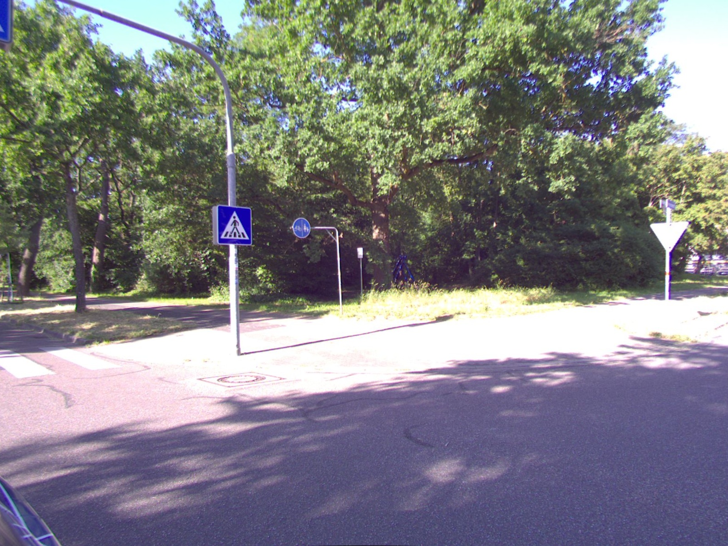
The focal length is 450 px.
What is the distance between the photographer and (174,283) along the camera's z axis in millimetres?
28707

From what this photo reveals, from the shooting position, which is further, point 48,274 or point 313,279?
point 48,274

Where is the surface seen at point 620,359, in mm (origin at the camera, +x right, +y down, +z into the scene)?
(4718, 1541, 8323)

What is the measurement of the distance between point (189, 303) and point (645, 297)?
23.0 metres

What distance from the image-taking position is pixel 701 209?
34.9 meters

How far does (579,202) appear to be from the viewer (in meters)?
29.0

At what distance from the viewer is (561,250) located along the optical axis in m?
27.0

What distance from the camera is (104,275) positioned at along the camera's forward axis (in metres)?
35.3

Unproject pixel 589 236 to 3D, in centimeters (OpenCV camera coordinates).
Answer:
(1399, -217, 2804)

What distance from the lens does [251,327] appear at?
43.3 ft

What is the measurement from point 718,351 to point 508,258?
18.7m

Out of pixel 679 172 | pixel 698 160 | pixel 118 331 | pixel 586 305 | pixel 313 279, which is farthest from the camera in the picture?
pixel 698 160

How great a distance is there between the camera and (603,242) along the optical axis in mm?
26601

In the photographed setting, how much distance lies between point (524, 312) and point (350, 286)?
31611 millimetres

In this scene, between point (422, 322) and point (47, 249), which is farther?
point (47, 249)

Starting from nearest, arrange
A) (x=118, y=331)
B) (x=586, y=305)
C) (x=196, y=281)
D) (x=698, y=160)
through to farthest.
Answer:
(x=118, y=331), (x=586, y=305), (x=196, y=281), (x=698, y=160)

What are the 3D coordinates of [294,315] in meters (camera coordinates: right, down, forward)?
(-2.46, 1.45, 16.17)

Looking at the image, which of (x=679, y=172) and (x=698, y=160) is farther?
(x=698, y=160)

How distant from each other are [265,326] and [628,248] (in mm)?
22536

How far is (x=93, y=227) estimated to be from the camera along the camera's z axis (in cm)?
3717

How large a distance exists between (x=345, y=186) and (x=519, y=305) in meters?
9.31

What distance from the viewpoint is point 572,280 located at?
27.4m

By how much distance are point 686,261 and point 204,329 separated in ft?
139
